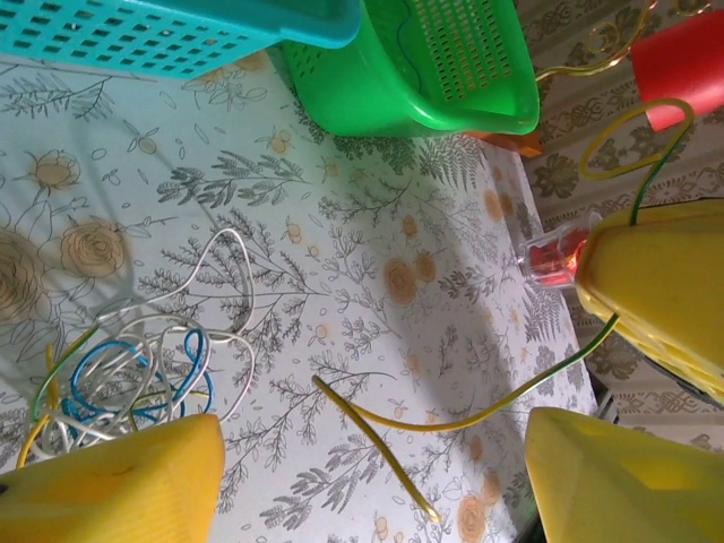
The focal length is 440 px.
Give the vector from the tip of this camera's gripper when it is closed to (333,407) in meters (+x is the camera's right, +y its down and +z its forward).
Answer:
(-0.023, 0.052, 0.188)

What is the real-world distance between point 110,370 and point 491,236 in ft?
1.33

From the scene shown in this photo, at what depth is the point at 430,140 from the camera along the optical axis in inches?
17.64

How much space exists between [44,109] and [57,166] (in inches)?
1.10

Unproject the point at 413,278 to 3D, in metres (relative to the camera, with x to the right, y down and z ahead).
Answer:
(0.040, 0.006, 0.374)

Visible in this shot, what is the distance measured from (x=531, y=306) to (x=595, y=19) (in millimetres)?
400

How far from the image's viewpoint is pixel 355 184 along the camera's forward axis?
349 millimetres

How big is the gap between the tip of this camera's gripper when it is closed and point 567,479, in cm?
3.8

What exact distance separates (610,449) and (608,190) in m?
0.63

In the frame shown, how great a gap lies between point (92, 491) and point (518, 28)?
0.48m

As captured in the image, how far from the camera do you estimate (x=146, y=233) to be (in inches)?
8.75

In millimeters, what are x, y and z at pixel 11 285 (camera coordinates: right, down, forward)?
(-145, 5, 178)

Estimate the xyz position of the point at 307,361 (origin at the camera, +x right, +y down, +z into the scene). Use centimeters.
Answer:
(-3.7, 5.6, 27.5)

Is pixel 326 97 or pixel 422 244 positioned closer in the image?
pixel 326 97

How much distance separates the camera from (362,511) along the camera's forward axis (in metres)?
0.28

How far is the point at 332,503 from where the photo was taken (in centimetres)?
26.4

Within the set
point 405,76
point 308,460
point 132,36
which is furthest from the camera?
point 405,76

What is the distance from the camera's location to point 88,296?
0.20 m

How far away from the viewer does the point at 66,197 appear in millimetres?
200

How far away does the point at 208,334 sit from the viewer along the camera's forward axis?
0.23 metres

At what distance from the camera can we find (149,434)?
0.08 metres

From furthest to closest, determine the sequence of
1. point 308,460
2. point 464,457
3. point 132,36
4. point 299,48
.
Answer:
point 464,457 > point 299,48 > point 308,460 > point 132,36

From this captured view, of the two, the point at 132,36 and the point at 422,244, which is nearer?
the point at 132,36

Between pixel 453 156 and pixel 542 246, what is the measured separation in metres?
0.15

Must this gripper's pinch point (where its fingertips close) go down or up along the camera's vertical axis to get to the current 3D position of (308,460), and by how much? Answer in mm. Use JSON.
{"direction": "down", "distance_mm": 77}

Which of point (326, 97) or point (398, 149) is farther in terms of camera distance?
point (398, 149)

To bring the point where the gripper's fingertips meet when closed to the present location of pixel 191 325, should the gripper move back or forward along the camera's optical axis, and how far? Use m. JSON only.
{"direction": "forward", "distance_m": 0.134}
